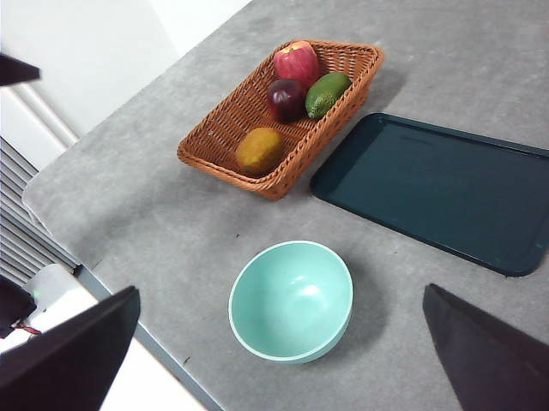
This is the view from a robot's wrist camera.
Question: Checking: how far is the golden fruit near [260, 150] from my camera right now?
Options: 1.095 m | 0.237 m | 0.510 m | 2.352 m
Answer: 0.510 m

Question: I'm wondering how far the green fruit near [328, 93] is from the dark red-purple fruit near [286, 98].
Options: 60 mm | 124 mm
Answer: 60 mm

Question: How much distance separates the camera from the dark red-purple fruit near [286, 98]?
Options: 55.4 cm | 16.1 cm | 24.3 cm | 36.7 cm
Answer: 55.4 cm

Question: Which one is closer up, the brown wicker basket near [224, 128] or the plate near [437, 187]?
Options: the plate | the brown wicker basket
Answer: the plate

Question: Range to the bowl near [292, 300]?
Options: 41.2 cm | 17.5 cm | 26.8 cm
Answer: 41.2 cm

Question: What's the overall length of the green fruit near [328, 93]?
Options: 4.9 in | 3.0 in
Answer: 3.0 in

